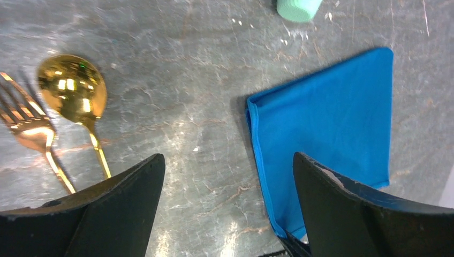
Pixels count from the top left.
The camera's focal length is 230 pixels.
From the viewpoint of this photo, the cloth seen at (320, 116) is 30.0 centimeters away.
The arm's lateral step to align the jaws with the spoon is 10.3 centimeters left.
The forward offset of the spoon from the gripper's fingertips along the gripper's axis is 4.1 centimeters.
Seen from the wrist camera, the cloth is offset from the fingertips by 12.0 centimeters right.
